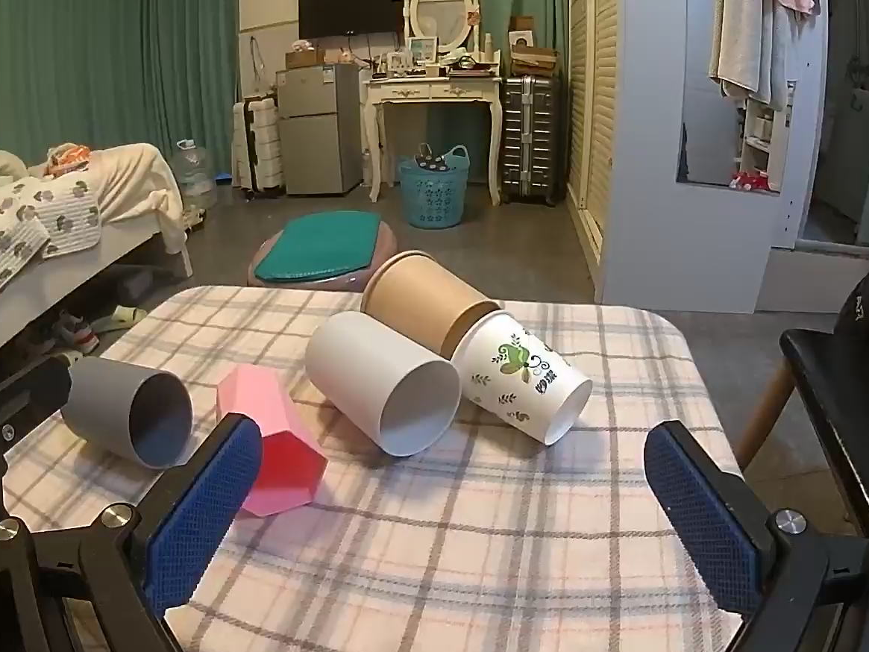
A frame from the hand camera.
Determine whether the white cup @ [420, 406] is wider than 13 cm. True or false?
false

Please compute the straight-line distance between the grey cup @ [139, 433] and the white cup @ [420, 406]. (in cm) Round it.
22 cm or so.

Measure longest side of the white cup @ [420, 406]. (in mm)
I'd put the white cup @ [420, 406] at 114 mm.

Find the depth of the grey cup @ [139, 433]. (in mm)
281 mm.

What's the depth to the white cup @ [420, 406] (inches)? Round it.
About 12 in from the camera.

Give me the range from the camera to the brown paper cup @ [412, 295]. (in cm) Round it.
I'd estimate 35 cm.

